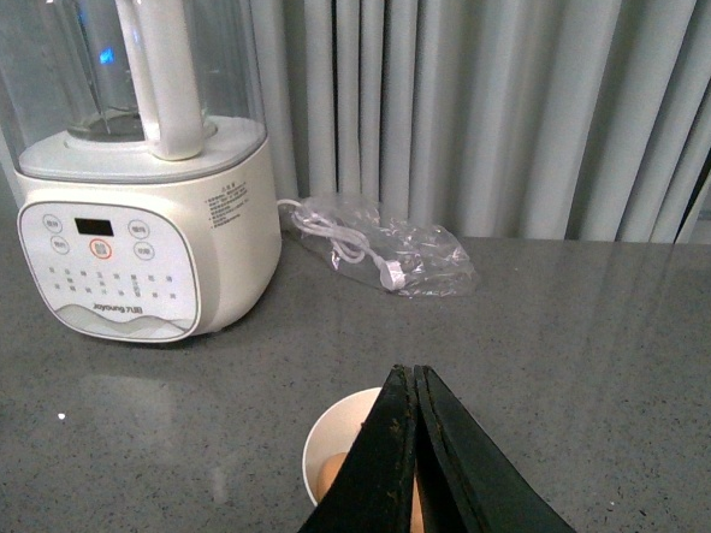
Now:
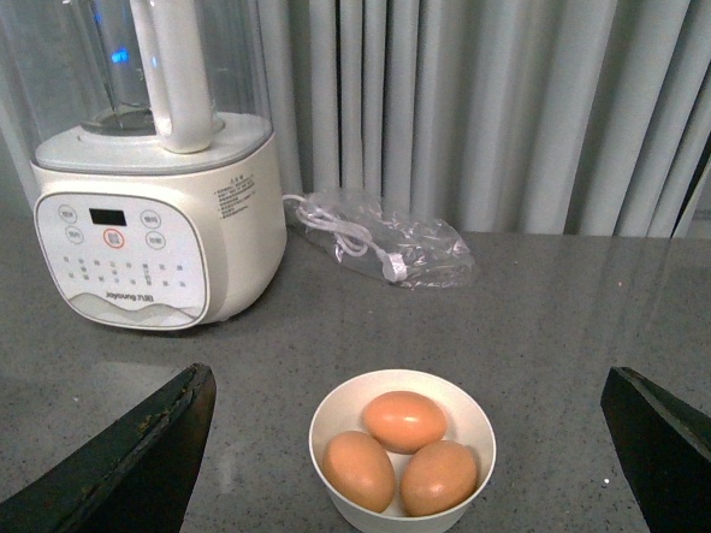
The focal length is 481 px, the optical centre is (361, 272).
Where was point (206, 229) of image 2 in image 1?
[196, 239]
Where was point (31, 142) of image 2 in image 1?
[15, 148]
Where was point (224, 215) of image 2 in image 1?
[215, 225]
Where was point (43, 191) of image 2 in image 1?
[27, 200]
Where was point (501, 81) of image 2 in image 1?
[501, 83]
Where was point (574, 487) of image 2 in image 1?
[579, 511]
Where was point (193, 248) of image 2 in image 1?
[183, 258]
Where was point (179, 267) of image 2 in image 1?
[169, 278]
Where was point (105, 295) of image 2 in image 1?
[92, 306]
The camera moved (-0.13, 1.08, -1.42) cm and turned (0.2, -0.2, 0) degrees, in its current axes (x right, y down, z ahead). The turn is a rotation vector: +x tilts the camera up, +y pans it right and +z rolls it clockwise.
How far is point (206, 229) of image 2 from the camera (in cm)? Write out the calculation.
In image 1: (196, 239)
Lens distortion: small
Without the rotation = (196, 239) rotated by (-0.2, 0.2, 0) degrees = (198, 241)
Shift in y = 241 − 229 = 12 px
Pixels from centre = 241 − 272 = -31 px
Depth = (focal length × move down − pixels from centre × move ahead) ÷ shift = (481 × 1.08 − (-31) × (-1.42)) ÷ 12 = (519.48 − 44.02) ÷ 12 = 475.46 ÷ 12 = 39.6 cm
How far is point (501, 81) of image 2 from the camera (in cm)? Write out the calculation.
In image 1: (501, 83)
Lens distortion: small
Without the rotation = (501, 83) rotated by (-0.2, 0.2, 0) degrees = (503, 85)
Shift in y = 85 − 81 = 4 px, too small to triangulate
Depth by eye ≈ 56.8 cm
